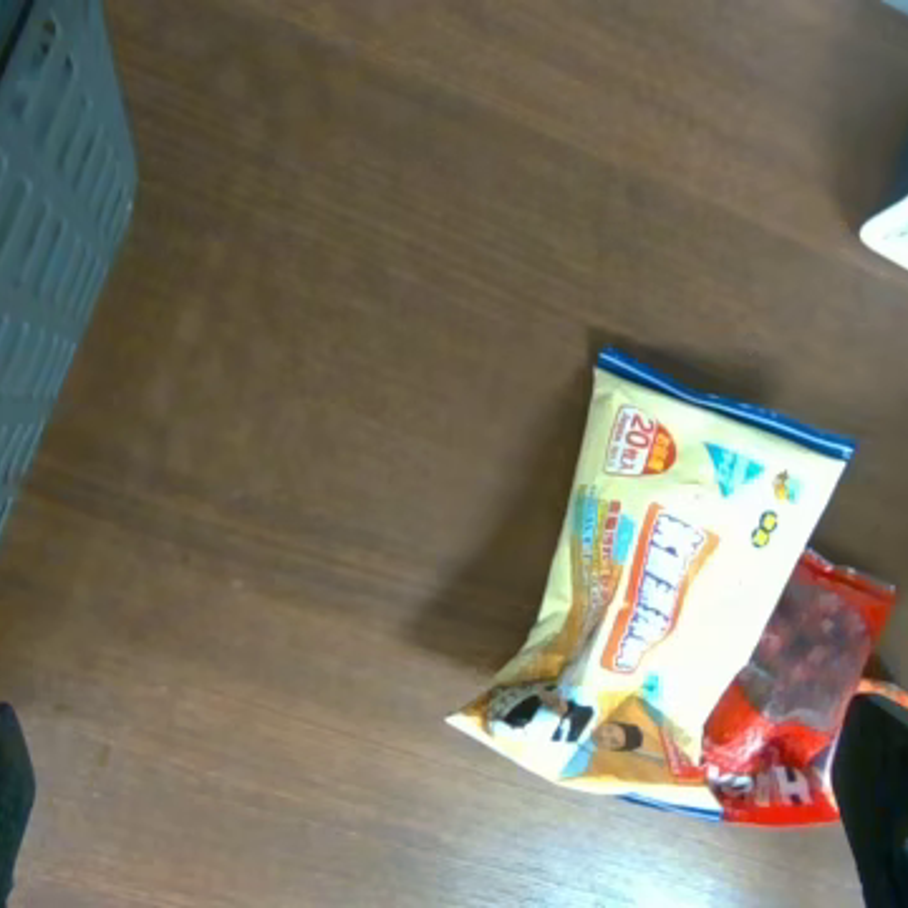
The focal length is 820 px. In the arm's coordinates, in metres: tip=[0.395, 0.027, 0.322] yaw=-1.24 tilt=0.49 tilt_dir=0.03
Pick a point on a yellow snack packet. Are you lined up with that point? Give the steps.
Yellow snack packet: at (707, 475)
Where the gripper would land: (336, 527)
Gap right in the image ≈ 0.186 m
Gap up in the image ≈ 0.029 m
Image right, in the arm's axes = (cos(yaw), sin(yaw)) = (cos(-1.24), sin(-1.24)) = (0.325, -0.946)
Image up, in the arm's axes = (-sin(yaw), cos(yaw)) = (0.946, 0.325)
Move = gap right × image right + gap up × image up = 0.186 × (0.325, -0.946) + 0.029 × (0.946, 0.325) = (0.088, -0.167) m
New position = tip + move = (0.395, 0.027) + (0.088, -0.167) = (0.483, -0.140) m
Length of the move = √(0.088² + (-0.167)²) = 0.189 m
Lined up (within 0.02 m)? 0.189 ≥ 0.02, so no
